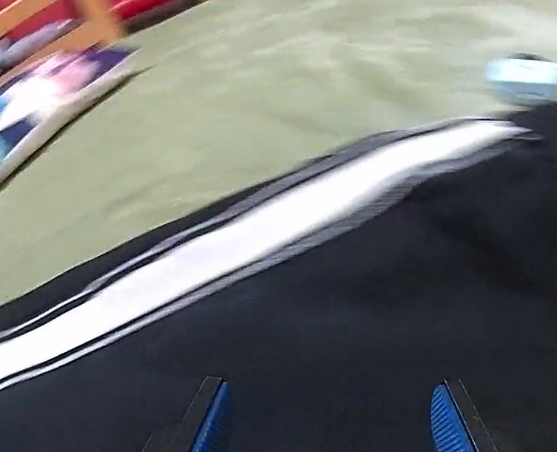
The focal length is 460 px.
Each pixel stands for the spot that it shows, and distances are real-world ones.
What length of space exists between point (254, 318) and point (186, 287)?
53mm

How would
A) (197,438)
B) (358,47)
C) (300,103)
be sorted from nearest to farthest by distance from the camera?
(197,438), (300,103), (358,47)

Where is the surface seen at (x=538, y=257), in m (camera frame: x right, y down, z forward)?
(0.115, 0.012, 0.179)

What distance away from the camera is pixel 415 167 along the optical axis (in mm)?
240

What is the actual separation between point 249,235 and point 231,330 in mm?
61

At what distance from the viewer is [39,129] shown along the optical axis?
0.650 m

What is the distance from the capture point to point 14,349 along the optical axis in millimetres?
275

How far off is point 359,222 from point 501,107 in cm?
21.2

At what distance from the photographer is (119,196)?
1.467 feet

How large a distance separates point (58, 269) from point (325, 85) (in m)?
0.328

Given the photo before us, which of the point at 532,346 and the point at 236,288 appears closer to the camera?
the point at 532,346

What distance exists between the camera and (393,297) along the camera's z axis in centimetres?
20.6

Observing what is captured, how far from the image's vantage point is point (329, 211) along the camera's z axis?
252mm

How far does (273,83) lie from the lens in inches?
20.87

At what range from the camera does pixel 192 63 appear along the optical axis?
2.306 feet

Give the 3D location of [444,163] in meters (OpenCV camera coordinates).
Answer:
(0.087, -0.035, 0.231)

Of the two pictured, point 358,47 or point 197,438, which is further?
point 358,47

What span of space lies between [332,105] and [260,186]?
185 mm

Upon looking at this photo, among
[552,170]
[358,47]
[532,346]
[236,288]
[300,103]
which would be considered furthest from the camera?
[358,47]

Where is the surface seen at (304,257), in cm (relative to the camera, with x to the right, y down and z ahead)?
(1.4, 1.7, 24.0)

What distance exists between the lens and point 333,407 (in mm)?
178

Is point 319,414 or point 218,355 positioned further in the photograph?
point 218,355

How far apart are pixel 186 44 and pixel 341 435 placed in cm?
80.5
